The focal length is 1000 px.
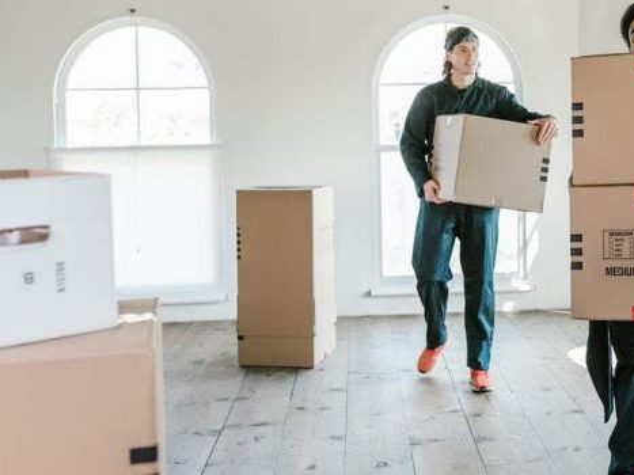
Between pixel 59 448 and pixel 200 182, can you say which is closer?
pixel 59 448

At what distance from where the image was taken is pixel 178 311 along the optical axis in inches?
242

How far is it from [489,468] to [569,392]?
1.05 m

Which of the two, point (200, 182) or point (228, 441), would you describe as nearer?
point (228, 441)

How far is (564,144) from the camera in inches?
239

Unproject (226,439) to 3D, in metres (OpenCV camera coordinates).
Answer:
(-0.32, 0.70, 3.52)

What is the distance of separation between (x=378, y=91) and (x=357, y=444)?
3.15 metres

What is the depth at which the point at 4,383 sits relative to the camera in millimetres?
1414

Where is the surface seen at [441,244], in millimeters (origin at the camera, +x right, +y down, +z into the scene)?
(515, 31, 4123)

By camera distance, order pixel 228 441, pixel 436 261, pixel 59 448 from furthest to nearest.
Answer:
pixel 436 261 > pixel 228 441 > pixel 59 448

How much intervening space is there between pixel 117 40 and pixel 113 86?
28 cm

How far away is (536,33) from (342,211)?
5.23ft

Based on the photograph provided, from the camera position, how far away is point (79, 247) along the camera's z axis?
1528mm

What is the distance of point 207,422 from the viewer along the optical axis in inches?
148

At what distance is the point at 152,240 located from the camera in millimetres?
6167

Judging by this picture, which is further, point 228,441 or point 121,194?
point 121,194

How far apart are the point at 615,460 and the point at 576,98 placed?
999 millimetres

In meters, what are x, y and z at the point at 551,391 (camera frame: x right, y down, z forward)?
(0.96, 0.63, 4.05)

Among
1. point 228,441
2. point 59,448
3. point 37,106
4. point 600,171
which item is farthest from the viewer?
point 37,106

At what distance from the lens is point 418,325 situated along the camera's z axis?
5.79 meters

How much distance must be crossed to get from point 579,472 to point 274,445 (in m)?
1.02

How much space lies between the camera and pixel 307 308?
4575 millimetres

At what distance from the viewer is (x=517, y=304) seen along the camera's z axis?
6.13m
